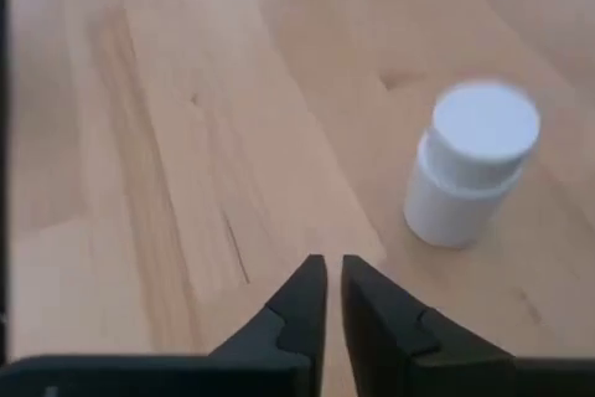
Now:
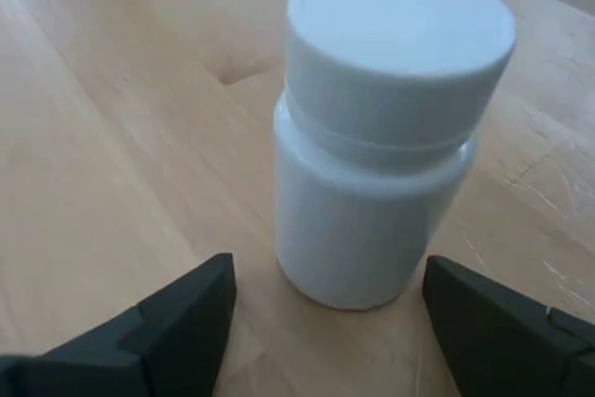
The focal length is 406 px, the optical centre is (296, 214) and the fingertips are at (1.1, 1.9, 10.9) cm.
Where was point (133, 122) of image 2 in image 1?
[325, 111]
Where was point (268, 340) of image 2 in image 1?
[389, 251]
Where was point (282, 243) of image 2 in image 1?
[412, 209]
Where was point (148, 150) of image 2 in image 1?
[335, 132]
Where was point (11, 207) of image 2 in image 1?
[266, 159]
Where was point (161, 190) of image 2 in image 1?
[342, 159]
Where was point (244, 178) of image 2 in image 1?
[392, 158]
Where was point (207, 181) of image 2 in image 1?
[369, 157]
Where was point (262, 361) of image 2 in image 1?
[385, 260]
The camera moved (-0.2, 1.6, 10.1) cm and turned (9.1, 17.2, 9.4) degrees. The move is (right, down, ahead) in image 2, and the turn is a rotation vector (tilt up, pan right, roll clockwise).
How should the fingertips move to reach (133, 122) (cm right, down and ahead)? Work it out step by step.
Same point in image 1: (325, 111)
Lens distortion: small
With the camera's turn undone = (325, 111) rotated by (-9.1, -17.2, -9.4) degrees = (190, 182)
Shift in y = 182 - 122 = 60 px
Pixels from centre = 182 - 214 = -32 px
Depth = (focal length * move down - pixels from centre * move ahead) / shift = (406 * 1.6 - (-32) * 10.1) / 60 = (649.6 - (-323.2)) / 60 = 972.8 / 60 = 16.2 cm
Right of the camera = (x - centre x) * depth / focal length = (133 - 296) * 16.2 / 406 = -6.5 cm
Down from the camera = (y - centre y) * depth / focal length = (122 - 214) * 16.2 / 406 = -3.7 cm
Offset = (right, down, depth) - fingertips = (-6.5, -3.7, 16.2) - (1.1, 1.9, 10.9) = (-7.6, -5.6, 5.3) cm
Between the fingers? no
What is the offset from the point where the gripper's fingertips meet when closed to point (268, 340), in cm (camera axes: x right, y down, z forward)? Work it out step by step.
Same point in image 1: (389, 251)
Lens distortion: small
With the camera's turn undone = (389, 251) rotated by (-9.1, -17.2, -9.4) degrees = (277, 310)
Shift in y = 310 - 340 = -30 px
Pixels from centre = 310 - 214 = 96 px
Depth = (focal length * move down - pixels from centre * move ahead) / shift = (406 * 1.6 - 96 * 10.1) / (-30) = (649.6 - 969.6) / (-30) = -320 / (-30) = 10.7 cm
Right of the camera = (x - centre x) * depth / focal length = (268 - 296) * 10.7 / 406 = -0.7 cm
Down from the camera = (y - centre y) * depth / focal length = (340 - 214) * 10.7 / 406 = 3.3 cm
Offset = (right, down, depth) - fingertips = (-0.7, 3.3, 10.7) - (1.1, 1.9, 10.9) = (-1.8, 1.4, -0.2) cm
Between the fingers? maybe
